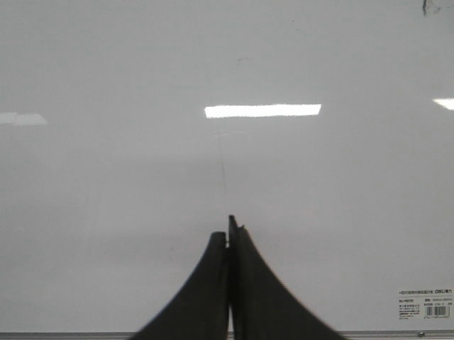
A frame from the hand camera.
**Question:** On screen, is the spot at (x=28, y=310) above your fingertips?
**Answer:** No.

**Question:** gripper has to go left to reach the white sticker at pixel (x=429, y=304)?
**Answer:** No

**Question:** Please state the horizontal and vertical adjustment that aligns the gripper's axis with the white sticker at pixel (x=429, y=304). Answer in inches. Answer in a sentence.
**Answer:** The sideways and vertical offset from the gripper's axis to the white sticker at pixel (x=429, y=304) is 6.9in right and 6.1in down.

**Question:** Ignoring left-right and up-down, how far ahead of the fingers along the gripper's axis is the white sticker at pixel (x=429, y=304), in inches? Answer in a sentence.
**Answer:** In the gripper's forward direction, the gap from the tips to the white sticker at pixel (x=429, y=304) measures 5.9in.

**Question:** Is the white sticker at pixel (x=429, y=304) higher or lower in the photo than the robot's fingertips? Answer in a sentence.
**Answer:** The white sticker at pixel (x=429, y=304) is lower in the photo.

